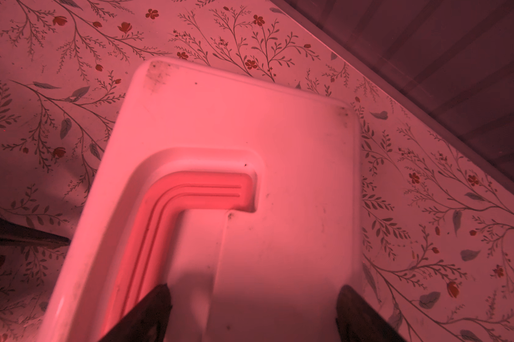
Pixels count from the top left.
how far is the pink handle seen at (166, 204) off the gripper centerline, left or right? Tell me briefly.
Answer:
Just about 40 mm left.
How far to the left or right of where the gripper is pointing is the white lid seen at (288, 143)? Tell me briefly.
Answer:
21 mm right, approximately.
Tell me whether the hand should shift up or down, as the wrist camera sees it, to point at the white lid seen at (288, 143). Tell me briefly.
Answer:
Up in the wrist-cam view.
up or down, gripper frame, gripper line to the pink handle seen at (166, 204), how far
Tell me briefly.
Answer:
Move 32 mm up.
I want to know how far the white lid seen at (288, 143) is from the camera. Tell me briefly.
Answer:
113 mm, roughly.
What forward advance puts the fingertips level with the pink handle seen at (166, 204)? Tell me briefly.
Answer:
Roughly 23 mm ahead of the tips.
